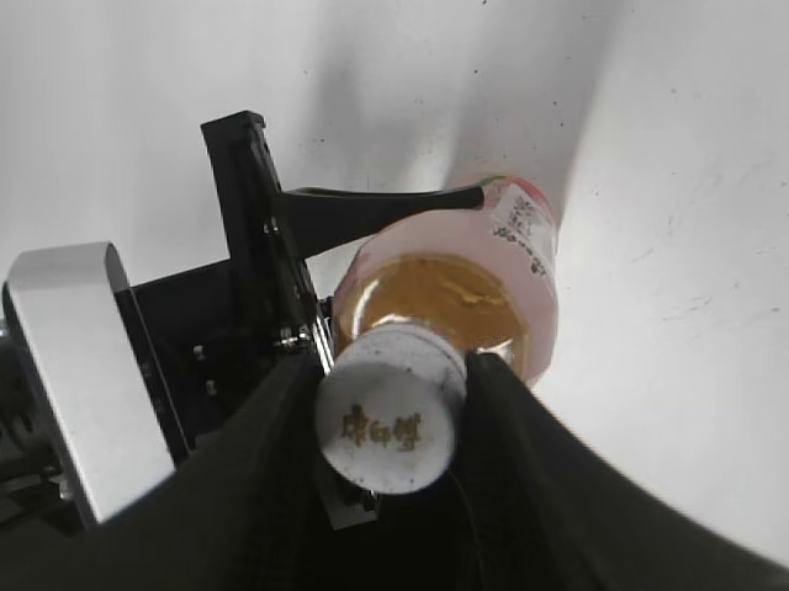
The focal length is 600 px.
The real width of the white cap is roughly 2.6 cm.
